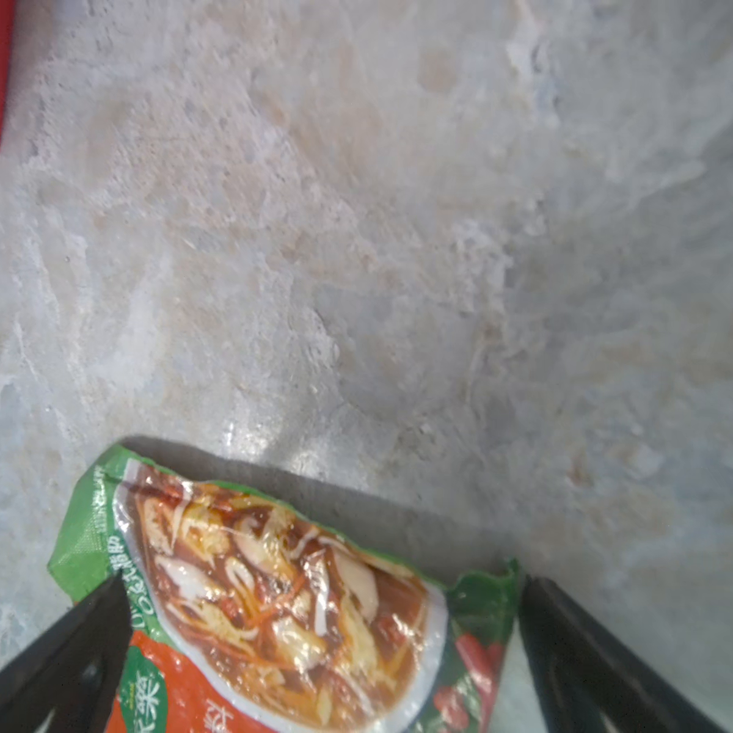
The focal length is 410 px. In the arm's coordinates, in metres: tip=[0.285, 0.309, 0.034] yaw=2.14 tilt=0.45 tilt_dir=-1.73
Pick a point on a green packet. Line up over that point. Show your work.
Green packet: at (295, 632)
Going straight down, the gripper lands at: (331, 585)
Offset right in the image: about -0.009 m
Offset up in the image: about -0.013 m
Image right, in the arm's axes = (cos(yaw), sin(yaw)) = (cos(2.14), sin(2.14)) = (-0.539, 0.842)
Image up, in the arm's axes = (-sin(yaw), cos(yaw)) = (-0.842, -0.539)
Move = offset right * image right + offset up * image up = -0.009 * (-0.539, 0.842) + (-0.013) * (-0.842, -0.539) = (0.016, -0.001) m
Target = tip + move = (0.285, 0.309) + (0.016, -0.001) = (0.301, 0.308) m
Length of the move = sqrt(0.016^2 + (-0.001)^2) = 0.016 m
Lined up already (within 0.02 m)? 0.016 < 0.02, so yes
